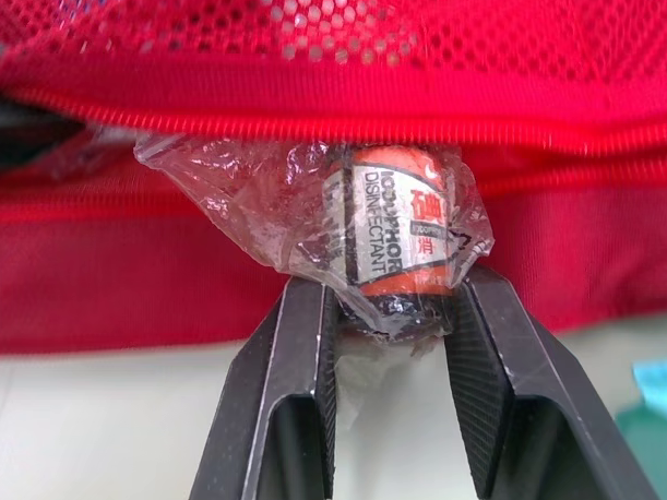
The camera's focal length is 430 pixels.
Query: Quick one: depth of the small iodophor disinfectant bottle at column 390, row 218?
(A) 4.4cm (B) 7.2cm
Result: B
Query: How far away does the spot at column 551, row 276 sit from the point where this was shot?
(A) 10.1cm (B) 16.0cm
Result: A
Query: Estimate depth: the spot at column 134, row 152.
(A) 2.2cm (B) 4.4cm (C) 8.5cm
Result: C
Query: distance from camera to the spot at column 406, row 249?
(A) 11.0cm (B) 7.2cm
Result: B
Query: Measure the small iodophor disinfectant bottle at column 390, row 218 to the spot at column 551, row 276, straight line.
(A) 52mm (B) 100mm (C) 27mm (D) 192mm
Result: A
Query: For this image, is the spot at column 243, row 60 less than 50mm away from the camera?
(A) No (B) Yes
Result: A
